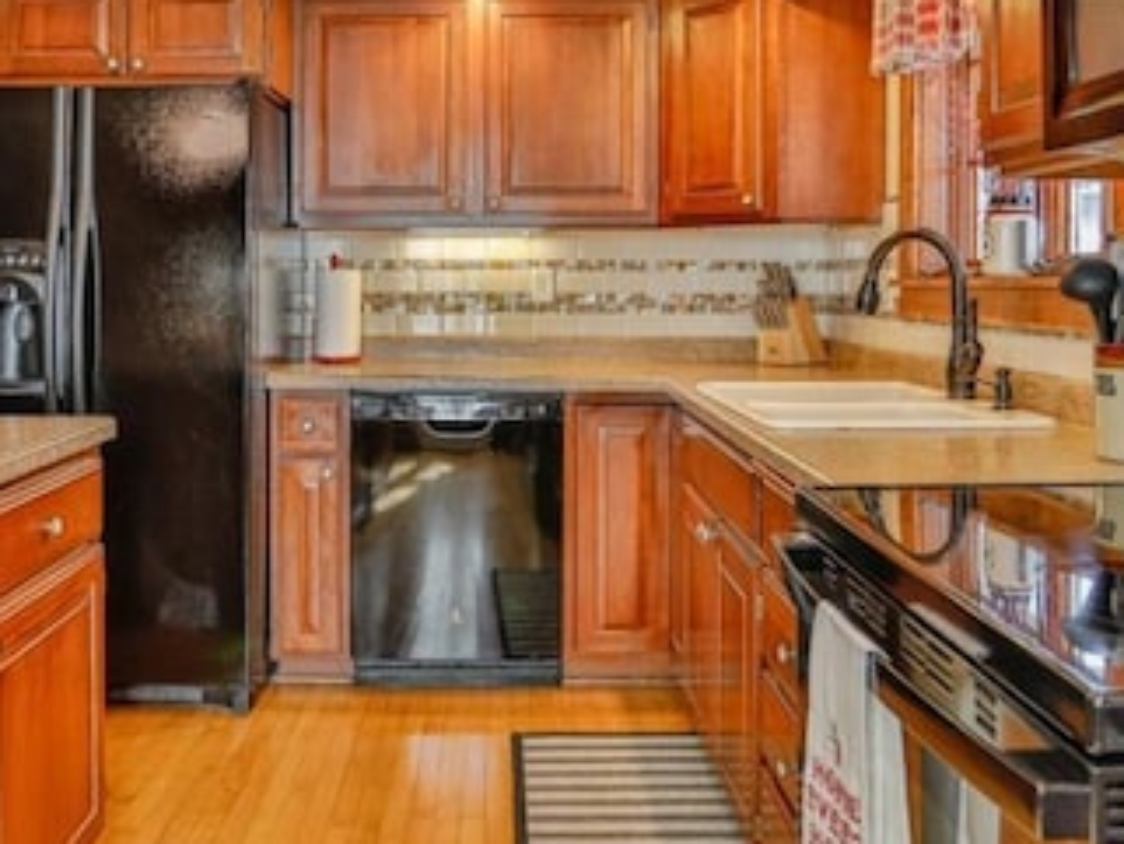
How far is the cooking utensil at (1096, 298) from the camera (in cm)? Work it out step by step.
Edges: (1067, 268), (1119, 336)
Physical size ≈ 13.1 cm
Apparent size = √((1119 − 1067)² + (336 − 268)²) = 86 px
Focal length ≈ 1190 px
Depth = focal length × physical size / apparent size = 1190 × 13.1 / 86 = 181.3 cm
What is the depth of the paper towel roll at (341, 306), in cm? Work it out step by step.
Edges: (341, 263), (336, 364)
Physical size ≈ 32.0 cm
Apparent size = √((341 − 336)² + (364 − 263)²) = 101 px
Depth = focal length × physical size / apparent size = 1190 × 32.0 / 101 = 377.0 cm
